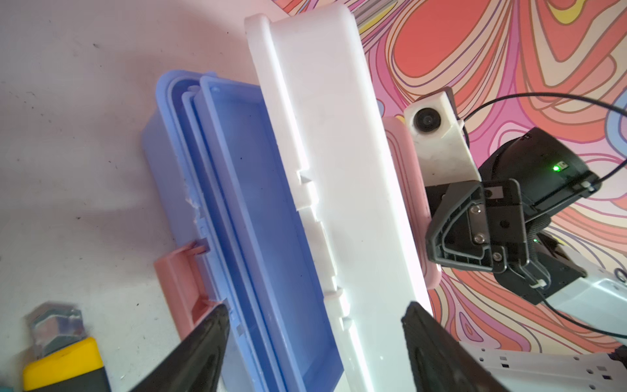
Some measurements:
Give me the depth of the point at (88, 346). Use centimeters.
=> 13.3
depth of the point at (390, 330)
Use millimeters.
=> 124
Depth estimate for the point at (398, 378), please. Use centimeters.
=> 12.9
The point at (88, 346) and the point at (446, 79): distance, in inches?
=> 29.8
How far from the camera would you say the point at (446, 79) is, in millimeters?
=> 582
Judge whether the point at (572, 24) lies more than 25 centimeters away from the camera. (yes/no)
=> Yes.
